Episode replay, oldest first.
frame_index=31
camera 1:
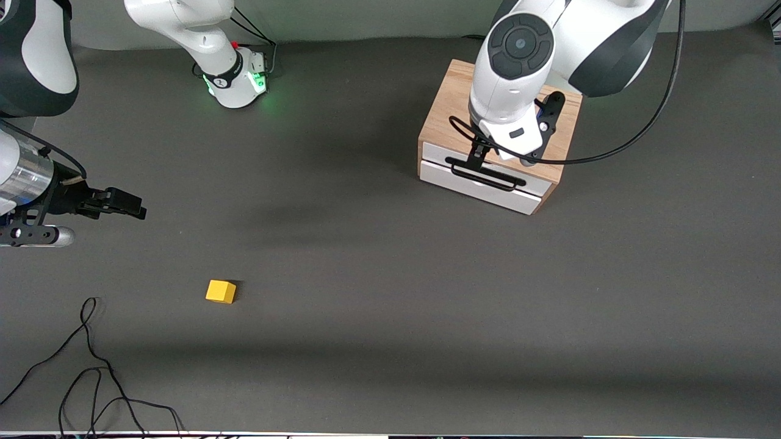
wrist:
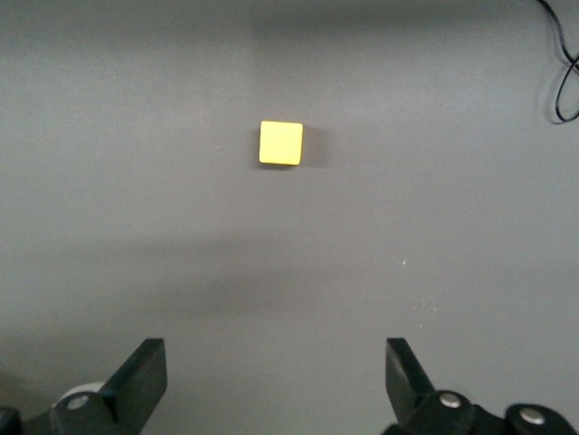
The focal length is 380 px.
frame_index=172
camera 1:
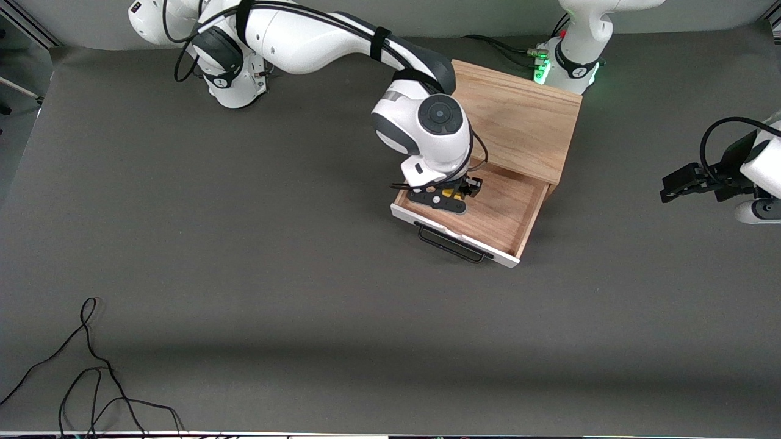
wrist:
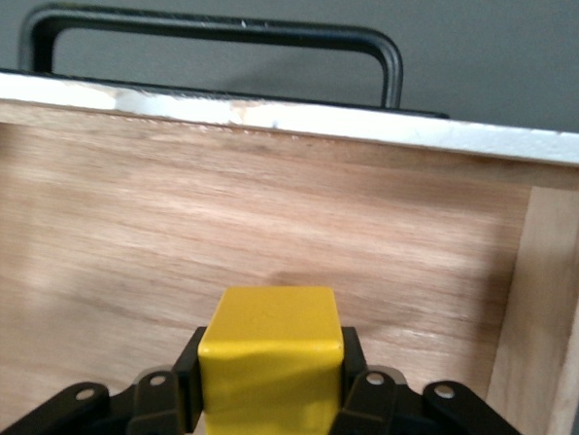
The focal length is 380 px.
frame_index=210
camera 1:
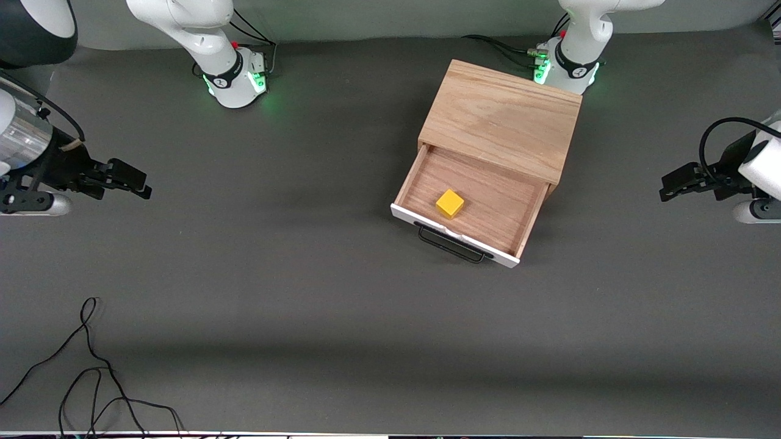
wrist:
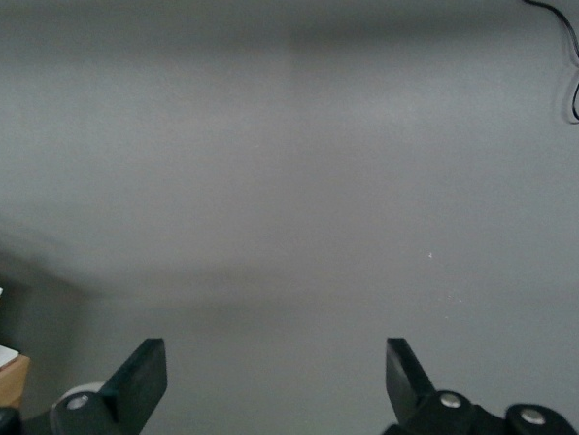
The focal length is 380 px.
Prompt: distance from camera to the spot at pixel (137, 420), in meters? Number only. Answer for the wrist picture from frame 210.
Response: 0.126

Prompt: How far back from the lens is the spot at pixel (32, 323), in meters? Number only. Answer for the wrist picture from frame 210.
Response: 0.646

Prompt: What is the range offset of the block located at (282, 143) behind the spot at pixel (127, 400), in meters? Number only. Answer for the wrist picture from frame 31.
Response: 0.341

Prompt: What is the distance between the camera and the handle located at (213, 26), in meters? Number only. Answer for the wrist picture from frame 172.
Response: 0.151

